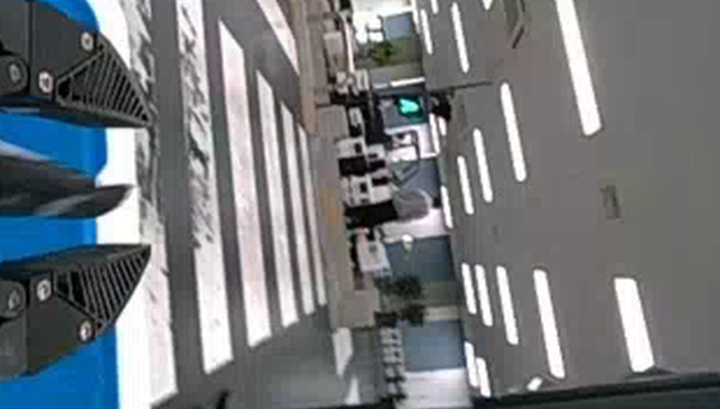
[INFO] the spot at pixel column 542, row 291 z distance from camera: 614cm
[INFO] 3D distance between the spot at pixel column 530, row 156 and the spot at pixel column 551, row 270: 127cm
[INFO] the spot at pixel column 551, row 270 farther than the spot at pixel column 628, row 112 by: 222cm
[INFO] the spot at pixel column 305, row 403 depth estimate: 427cm
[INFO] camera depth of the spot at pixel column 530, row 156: 585cm
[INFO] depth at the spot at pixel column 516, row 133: 622cm
